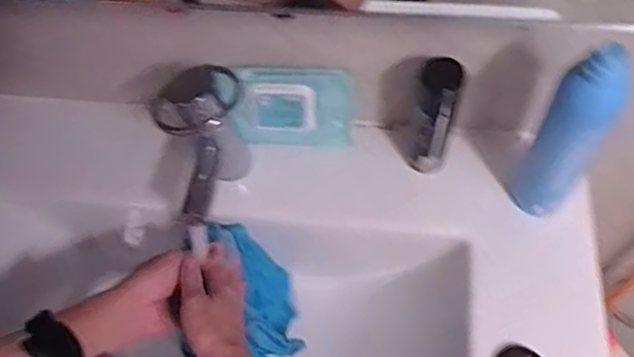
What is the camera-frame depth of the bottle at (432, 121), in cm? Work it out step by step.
Edges: (444, 57), (427, 173)
True size across the view ≈ 12.7 cm
Size in pixels = √((444 − 427)² + (173 − 57)²) = 117 px
Focal length ≈ 590 px
Distance = focal length × true size / size in pixels = 590 × 12.7 / 117 = 64.0 cm
